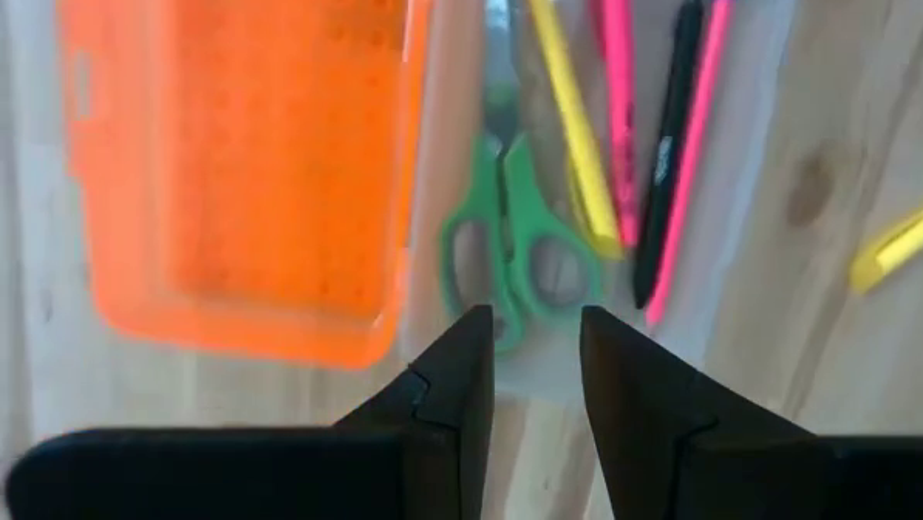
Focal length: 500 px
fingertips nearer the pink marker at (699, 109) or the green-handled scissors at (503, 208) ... green-handled scissors
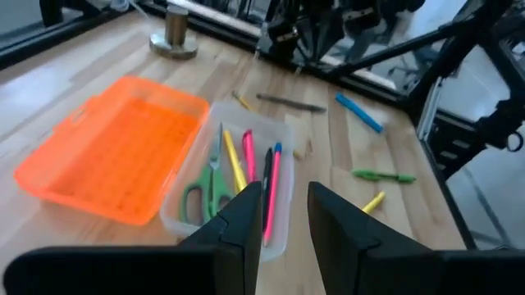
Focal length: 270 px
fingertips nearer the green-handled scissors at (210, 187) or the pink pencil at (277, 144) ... green-handled scissors
